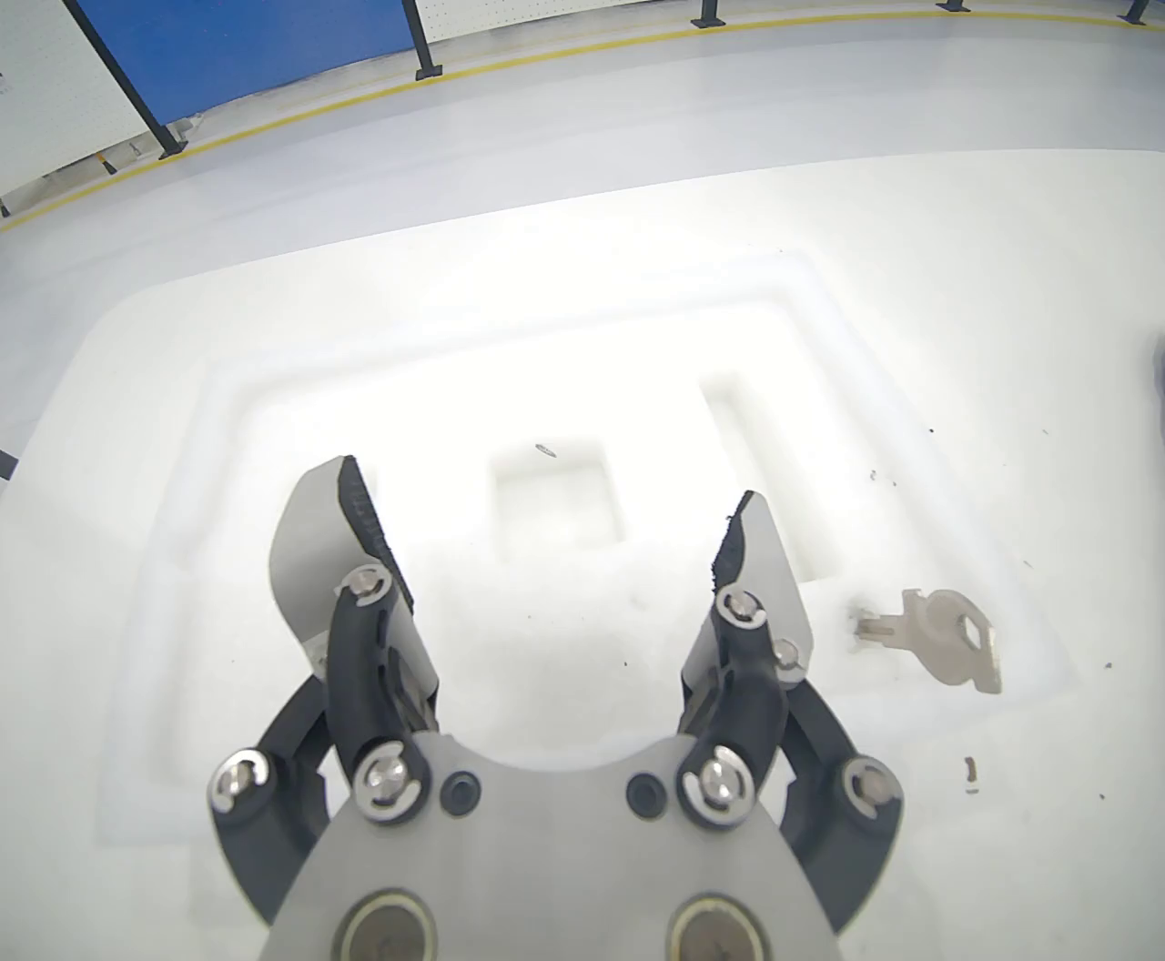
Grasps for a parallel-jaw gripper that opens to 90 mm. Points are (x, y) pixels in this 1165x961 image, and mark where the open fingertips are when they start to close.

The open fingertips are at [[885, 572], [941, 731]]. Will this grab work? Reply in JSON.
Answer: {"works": true}

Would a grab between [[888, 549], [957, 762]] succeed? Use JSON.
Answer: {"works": true}

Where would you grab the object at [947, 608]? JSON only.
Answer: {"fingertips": [[879, 560], [956, 745]]}

